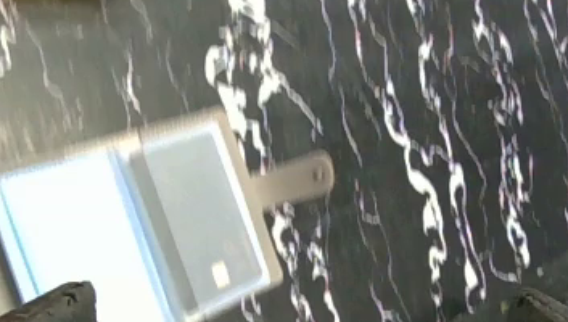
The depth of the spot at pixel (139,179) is 350 mm.
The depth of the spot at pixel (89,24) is 360 mm.
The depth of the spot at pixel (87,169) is 329 mm.
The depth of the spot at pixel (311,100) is 449 mm.
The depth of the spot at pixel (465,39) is 575 mm.
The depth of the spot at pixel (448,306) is 501 mm.
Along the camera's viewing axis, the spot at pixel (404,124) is 506 mm out.
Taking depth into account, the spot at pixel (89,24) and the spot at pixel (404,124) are 239 mm apart.
